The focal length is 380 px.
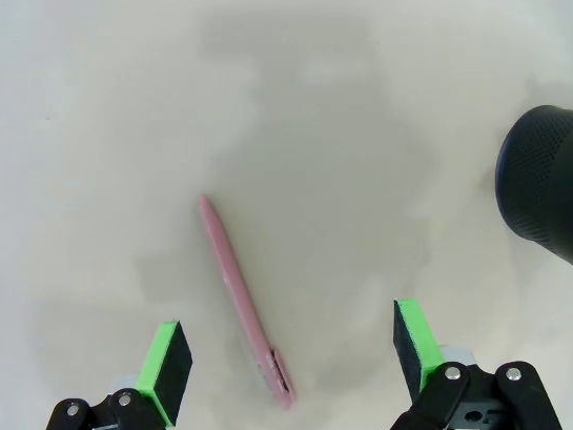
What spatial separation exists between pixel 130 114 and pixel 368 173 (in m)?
0.12

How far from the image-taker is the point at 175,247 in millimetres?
194

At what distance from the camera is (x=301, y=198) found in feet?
0.62

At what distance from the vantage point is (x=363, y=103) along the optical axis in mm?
177

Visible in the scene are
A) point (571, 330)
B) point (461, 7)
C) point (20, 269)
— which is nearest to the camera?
point (461, 7)

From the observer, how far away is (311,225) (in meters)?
0.19

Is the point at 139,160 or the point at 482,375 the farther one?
the point at 139,160

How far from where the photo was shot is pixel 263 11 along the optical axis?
16.2cm

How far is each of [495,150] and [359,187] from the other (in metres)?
0.08

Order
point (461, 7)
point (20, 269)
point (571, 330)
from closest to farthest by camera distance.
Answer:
1. point (461, 7)
2. point (20, 269)
3. point (571, 330)

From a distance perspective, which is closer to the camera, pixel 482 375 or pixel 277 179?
pixel 482 375

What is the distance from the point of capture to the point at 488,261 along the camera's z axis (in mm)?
204

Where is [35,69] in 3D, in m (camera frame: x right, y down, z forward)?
(-0.134, -0.078, 0.162)

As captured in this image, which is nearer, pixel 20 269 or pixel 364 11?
pixel 364 11

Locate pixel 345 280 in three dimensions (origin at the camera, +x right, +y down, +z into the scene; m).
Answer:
(0.032, 0.035, 0.203)

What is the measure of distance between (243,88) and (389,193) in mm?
90

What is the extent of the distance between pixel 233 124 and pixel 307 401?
0.578 ft

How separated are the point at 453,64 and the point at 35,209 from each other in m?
0.24

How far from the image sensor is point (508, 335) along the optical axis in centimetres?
22.2

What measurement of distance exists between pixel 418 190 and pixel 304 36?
97 mm

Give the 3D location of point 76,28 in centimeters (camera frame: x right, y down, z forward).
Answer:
(-10.8, -9.5, 15.8)

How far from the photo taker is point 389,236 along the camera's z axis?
0.646ft

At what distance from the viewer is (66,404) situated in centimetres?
8.7
